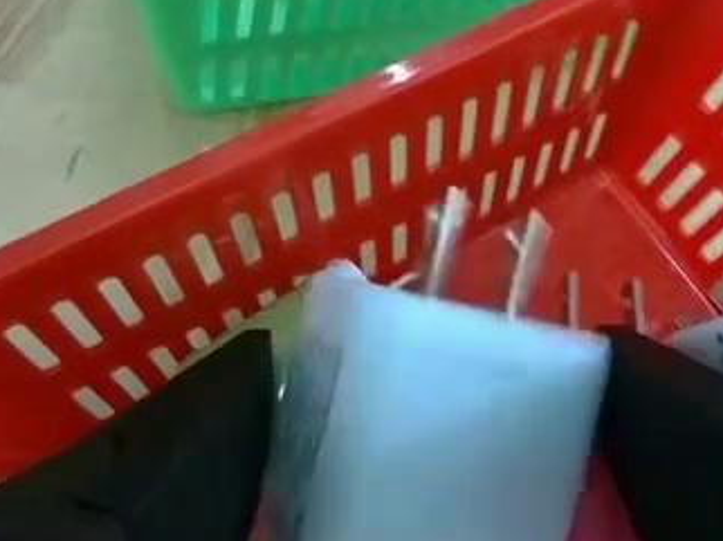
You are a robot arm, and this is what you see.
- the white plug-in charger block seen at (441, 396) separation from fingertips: 17 millimetres
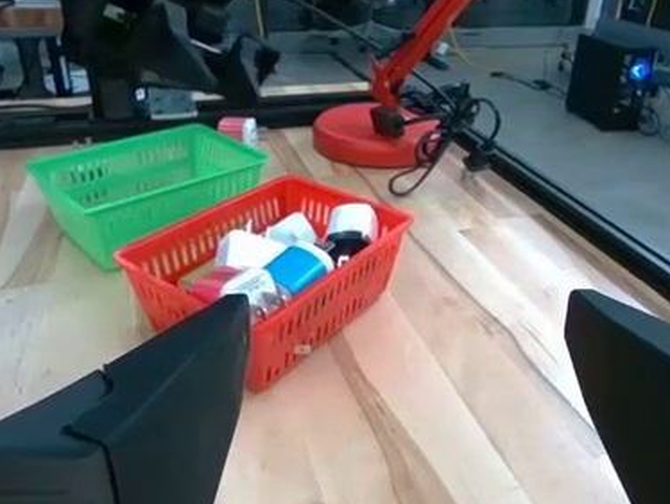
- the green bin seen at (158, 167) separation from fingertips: 450 millimetres
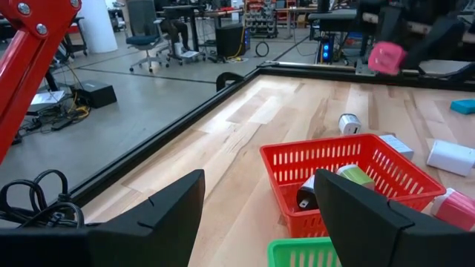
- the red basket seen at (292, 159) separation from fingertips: 202 millimetres
